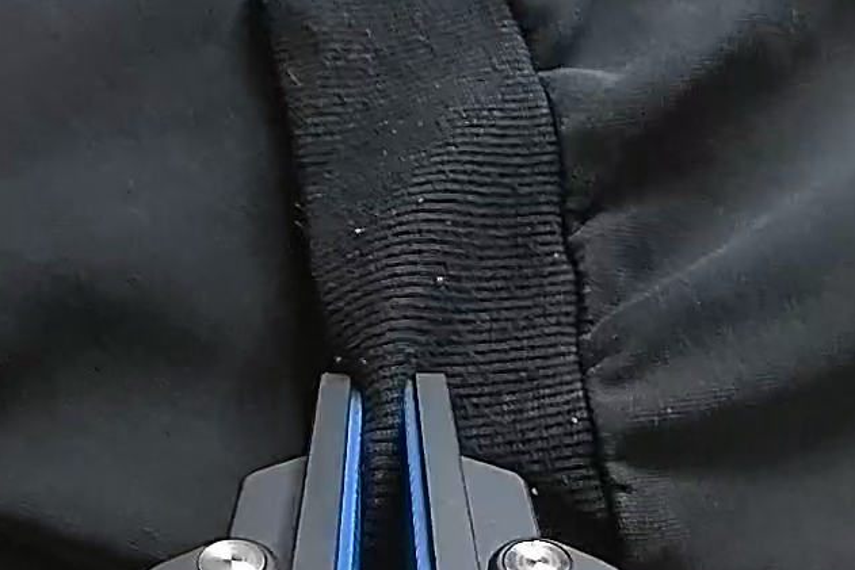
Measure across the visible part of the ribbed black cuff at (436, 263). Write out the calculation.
True span ~ 4.0 cm
Edge pixels: (315, 287), (564, 239)
Apparent span = sqrt((564 - 315)**2 + (287 - 239)**2) = 254 px
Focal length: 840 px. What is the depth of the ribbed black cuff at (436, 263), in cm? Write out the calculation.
Depth = focal length * true span / apparent span = 840 * 4.0 / 254 = 13.2 cm
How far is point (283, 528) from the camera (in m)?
0.09
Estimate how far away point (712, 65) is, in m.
0.15
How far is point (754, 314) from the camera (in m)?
0.13
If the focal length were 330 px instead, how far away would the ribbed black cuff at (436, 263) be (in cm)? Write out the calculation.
Depth = focal length * true span / apparent span = 330 * 4.0 / 254 = 5.2 cm
